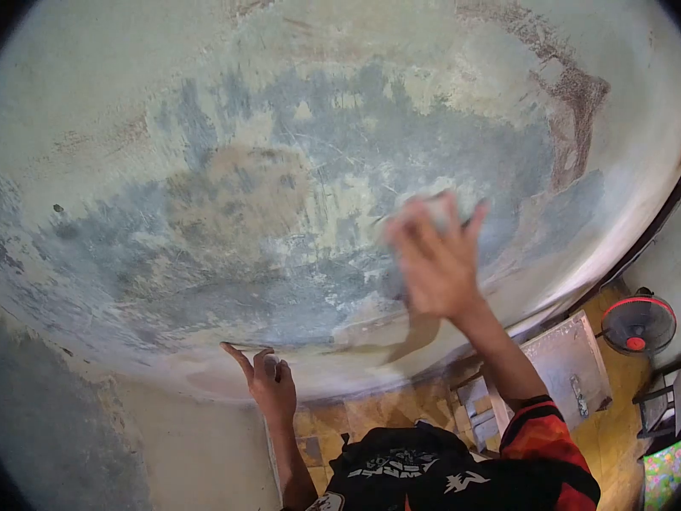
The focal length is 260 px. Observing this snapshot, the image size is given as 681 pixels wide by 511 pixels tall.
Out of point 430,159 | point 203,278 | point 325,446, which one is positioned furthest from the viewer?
point 325,446

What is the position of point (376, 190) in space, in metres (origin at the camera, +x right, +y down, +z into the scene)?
(0.029, -0.053, 0.208)

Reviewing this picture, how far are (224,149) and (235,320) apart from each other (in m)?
0.27

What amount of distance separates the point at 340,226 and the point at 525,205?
0.759ft

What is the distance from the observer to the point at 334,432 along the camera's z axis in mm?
1273

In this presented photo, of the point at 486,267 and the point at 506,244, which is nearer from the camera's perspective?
the point at 506,244

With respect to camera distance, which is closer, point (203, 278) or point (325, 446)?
point (203, 278)

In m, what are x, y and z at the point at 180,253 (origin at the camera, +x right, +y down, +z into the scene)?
(-0.152, -0.002, 0.216)

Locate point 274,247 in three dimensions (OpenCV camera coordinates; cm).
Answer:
(-6.2, -0.7, 24.0)

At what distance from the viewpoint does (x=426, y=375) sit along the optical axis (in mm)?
1375

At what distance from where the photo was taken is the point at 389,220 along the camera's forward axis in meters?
0.23

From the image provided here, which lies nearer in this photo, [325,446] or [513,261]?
[513,261]

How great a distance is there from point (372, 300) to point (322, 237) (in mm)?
172

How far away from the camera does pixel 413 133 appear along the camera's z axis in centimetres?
16.6

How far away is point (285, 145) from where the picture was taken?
15.8cm

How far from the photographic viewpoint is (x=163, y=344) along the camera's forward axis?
39.3 cm

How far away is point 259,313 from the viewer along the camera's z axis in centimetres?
34.5

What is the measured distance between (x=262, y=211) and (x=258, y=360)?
0.33 meters

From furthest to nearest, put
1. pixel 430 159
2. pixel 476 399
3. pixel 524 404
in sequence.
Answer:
pixel 476 399 > pixel 524 404 > pixel 430 159

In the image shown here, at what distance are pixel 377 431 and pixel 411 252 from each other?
1.19 meters

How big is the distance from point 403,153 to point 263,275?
0.607 ft

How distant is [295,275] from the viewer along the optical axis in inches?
11.15

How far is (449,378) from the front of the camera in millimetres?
1348
